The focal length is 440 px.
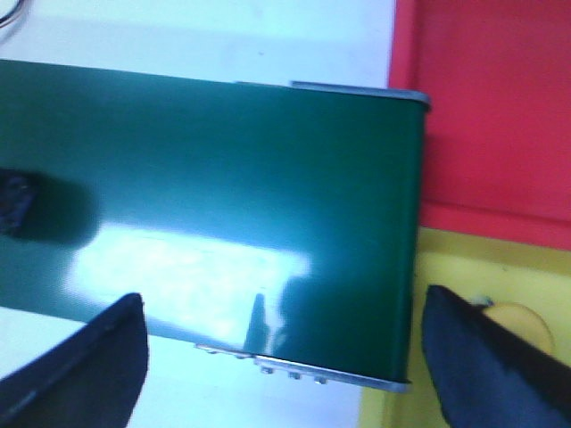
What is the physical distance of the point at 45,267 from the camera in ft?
0.812

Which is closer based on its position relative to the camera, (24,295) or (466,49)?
(24,295)

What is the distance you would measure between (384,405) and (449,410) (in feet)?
0.591

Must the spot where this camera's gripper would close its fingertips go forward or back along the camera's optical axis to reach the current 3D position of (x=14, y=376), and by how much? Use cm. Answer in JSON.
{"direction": "back", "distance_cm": 4.2}

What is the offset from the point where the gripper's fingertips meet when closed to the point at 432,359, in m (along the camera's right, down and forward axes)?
(0.034, 0.007, -0.007)

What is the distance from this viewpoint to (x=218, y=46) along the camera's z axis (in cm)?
34.5

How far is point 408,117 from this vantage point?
0.247 m

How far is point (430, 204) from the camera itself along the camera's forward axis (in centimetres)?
27.4

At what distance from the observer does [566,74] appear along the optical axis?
0.315 meters

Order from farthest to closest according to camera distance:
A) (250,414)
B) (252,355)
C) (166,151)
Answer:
(250,414) → (166,151) → (252,355)

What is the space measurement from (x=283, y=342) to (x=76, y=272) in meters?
0.121

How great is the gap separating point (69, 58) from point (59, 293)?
0.668 feet

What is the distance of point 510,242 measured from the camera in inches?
10.70

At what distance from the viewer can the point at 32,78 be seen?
0.270 metres

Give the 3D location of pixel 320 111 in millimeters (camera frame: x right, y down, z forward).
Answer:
(22, -53, 252)

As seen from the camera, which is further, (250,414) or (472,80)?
(472,80)

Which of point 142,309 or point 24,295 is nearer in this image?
point 142,309

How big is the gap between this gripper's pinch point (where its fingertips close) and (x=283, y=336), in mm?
120

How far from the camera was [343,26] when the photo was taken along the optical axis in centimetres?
33.9

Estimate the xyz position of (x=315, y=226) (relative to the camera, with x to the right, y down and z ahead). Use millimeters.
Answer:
(18, 13, 240)

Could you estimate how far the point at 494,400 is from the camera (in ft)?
0.268

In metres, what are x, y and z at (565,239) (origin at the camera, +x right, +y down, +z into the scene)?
(0.167, 0.021, 0.262)

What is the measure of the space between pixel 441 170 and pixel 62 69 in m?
0.253

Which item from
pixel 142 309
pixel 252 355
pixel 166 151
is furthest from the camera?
pixel 166 151

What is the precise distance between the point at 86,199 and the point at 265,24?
0.634 ft

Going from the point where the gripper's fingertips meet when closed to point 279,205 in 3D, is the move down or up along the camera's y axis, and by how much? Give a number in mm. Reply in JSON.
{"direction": "up", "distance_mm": 31}

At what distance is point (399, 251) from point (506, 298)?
0.105 metres
